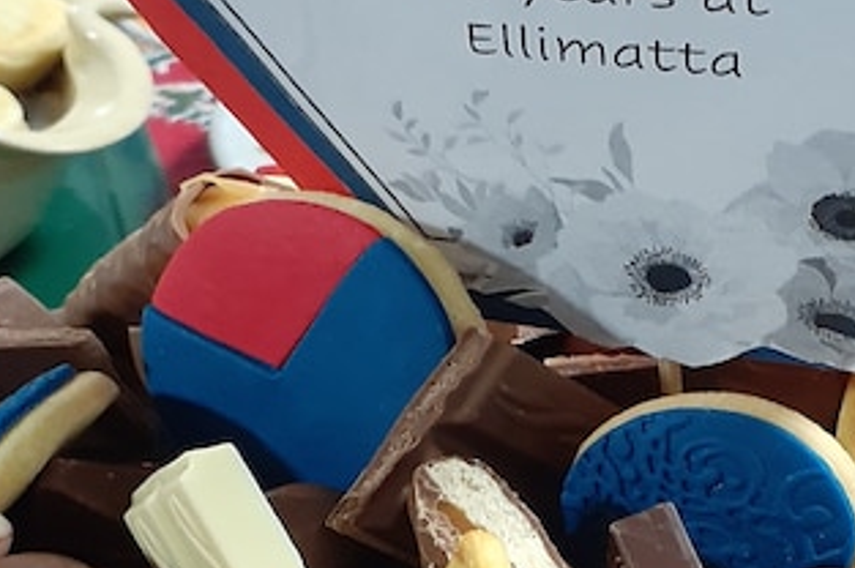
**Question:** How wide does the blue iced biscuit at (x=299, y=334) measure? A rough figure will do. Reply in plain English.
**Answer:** A grasp on the blue iced biscuit at (x=299, y=334) requires a jaw opening of about 5 centimetres.

